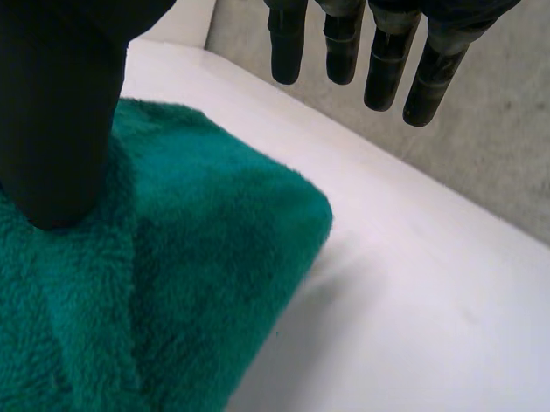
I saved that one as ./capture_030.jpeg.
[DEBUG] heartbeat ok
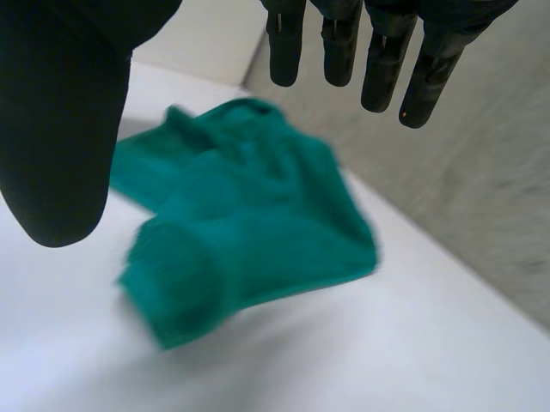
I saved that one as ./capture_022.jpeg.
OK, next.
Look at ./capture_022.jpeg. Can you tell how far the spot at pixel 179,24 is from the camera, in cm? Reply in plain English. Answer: The spot at pixel 179,24 has a depth from the camera of 72.1 centimetres.
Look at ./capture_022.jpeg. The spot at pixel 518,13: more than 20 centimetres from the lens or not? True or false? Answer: True
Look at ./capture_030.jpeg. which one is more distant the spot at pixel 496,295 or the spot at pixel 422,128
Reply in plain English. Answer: Of the two, the spot at pixel 496,295 and the spot at pixel 422,128, the farther is the spot at pixel 422,128.
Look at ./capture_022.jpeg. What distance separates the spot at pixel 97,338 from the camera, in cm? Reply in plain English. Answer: From the lens, the spot at pixel 97,338 is about 21.8 centimetres away.
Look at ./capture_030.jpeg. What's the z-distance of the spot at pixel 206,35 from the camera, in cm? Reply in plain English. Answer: Looking through the camera, the spot at pixel 206,35 is about 84.3 centimetres away.
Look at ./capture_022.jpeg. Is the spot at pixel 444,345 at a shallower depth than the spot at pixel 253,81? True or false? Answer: True
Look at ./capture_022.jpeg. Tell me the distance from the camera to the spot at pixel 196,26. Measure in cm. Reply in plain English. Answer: From where the picture was taken, the spot at pixel 196,26 is about 74.8 centimetres away.
